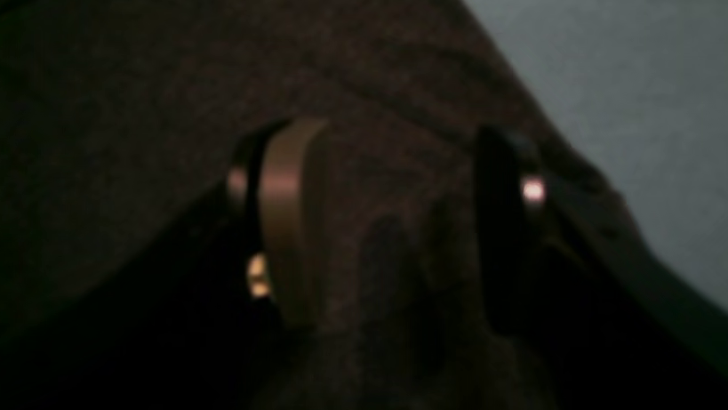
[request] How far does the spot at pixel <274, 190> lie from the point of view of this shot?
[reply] Maybe 8.6 centimetres.
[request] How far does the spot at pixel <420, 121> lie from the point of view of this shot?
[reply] Maybe 14.5 centimetres.
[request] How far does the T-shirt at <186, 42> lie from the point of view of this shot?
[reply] Maybe 17.2 centimetres.
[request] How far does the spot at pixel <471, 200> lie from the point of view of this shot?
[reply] Maybe 14.0 centimetres.
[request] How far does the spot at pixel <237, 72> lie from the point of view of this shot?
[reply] Maybe 16.5 centimetres.
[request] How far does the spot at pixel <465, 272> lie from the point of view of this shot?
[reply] Maybe 14.2 centimetres.
